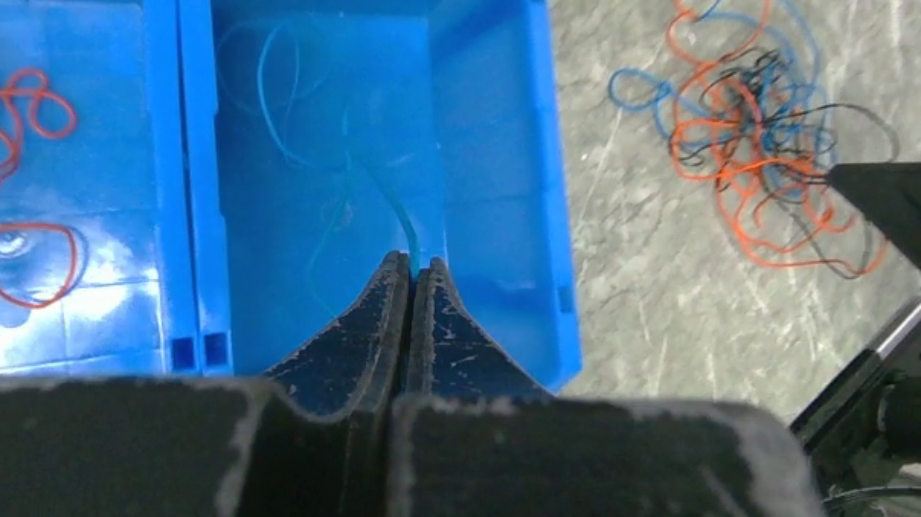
**Tell me the along-axis distance from the gripper's tips to the blue bin at column 369, row 77. Answer in centimetres. Digits only.**
20.2

**what sideways move puts the gripper in line with the blue bin at column 369, row 77? Answer in centimetres. Digits only. Positive means right.**
-3.9

